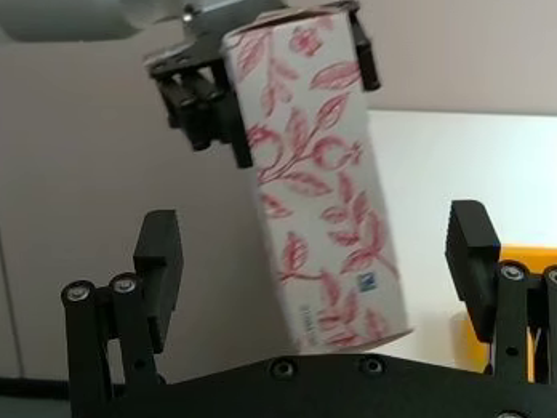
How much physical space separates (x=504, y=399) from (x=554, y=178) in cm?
71.0

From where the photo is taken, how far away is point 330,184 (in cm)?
19.7

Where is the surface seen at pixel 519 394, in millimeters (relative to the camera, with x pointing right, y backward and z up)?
(45, -119, -34)

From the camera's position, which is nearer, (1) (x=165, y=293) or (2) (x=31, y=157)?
(1) (x=165, y=293)

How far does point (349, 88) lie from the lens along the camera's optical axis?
19.7cm

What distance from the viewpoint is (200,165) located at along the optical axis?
3.421 ft

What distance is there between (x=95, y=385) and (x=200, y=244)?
99.0 cm

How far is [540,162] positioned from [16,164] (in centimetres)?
82.6

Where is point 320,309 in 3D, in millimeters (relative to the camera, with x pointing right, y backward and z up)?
(13, -200, -31)

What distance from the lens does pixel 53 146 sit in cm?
104.8

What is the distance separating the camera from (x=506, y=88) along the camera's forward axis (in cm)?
93.9

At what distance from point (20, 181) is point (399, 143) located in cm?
65.0

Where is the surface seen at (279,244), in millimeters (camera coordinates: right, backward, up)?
(0, -198, -11)

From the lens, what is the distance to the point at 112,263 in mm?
1158

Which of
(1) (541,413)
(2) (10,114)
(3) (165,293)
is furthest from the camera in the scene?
(2) (10,114)

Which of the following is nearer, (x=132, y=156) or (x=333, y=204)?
(x=333, y=204)

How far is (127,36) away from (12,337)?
0.947 m

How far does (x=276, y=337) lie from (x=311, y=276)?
1.034 m

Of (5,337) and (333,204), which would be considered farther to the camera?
(5,337)

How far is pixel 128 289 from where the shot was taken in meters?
0.158

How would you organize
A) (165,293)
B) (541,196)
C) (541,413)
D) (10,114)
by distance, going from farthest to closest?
(10,114), (541,196), (165,293), (541,413)

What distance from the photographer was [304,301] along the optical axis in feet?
0.656

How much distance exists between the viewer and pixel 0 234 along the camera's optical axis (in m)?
1.145
